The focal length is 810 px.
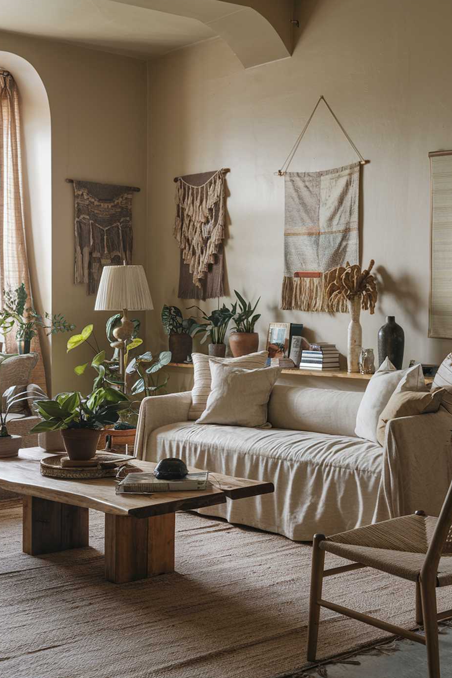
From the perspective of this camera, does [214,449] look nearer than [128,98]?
Yes

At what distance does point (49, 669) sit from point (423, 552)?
4.00 feet

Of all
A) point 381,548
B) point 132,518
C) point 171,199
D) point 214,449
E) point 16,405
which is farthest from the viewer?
point 171,199

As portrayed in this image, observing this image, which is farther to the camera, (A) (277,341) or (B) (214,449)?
(A) (277,341)

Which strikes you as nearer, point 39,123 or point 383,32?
point 383,32

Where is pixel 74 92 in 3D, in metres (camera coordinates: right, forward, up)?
(-1.15, 6.23, 1.88)

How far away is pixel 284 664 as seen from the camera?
258 cm

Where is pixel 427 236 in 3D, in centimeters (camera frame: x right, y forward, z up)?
(115, 465, 58)

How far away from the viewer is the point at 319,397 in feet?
15.4

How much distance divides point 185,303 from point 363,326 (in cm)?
178

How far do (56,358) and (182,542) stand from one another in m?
2.63

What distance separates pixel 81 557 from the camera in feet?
12.1

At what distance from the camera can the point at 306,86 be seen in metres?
5.31

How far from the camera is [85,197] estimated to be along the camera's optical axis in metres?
6.30

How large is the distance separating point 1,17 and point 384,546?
4627 millimetres

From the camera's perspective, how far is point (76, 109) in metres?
6.24

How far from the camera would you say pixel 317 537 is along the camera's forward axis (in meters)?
2.53

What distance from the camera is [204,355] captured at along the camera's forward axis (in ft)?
17.0

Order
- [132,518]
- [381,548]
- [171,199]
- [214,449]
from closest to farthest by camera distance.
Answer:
1. [381,548]
2. [132,518]
3. [214,449]
4. [171,199]

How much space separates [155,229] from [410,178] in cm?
253

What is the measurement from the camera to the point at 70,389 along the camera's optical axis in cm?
633

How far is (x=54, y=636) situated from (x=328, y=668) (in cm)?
95

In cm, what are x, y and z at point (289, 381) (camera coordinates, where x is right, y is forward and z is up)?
(42, 548, -28)
